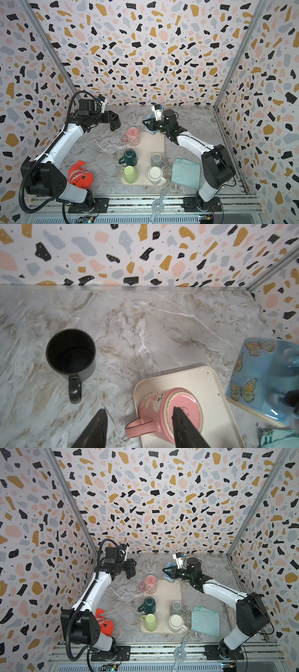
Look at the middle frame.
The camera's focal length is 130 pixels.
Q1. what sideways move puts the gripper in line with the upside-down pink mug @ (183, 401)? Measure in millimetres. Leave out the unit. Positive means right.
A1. 79

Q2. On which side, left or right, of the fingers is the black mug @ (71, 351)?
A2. left

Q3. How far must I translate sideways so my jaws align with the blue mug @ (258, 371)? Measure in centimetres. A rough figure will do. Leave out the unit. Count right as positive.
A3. 18

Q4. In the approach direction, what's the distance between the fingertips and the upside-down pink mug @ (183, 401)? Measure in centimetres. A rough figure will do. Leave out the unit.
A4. 11

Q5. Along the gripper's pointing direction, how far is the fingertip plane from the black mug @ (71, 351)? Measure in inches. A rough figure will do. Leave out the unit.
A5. 9

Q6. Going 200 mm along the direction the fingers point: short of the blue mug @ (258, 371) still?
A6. No

